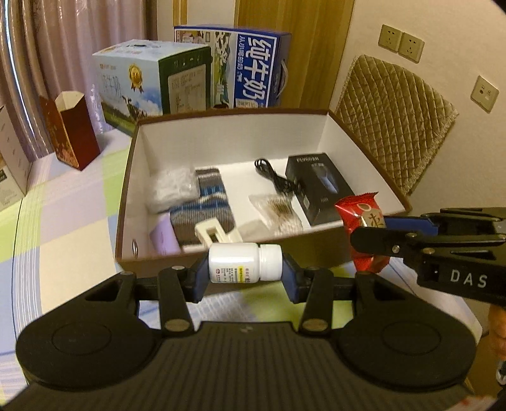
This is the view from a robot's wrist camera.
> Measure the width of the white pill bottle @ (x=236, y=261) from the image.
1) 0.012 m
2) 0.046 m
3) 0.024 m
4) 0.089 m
3)
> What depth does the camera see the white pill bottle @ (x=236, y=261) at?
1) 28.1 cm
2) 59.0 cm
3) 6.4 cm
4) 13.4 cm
4)
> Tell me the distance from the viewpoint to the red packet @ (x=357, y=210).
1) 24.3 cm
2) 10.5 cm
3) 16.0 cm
3)
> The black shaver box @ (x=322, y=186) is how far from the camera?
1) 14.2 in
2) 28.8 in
1)
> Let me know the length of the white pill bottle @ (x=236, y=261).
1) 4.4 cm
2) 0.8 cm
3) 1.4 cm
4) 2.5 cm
1)
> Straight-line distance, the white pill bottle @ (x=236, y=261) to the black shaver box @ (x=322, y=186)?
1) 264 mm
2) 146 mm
1)
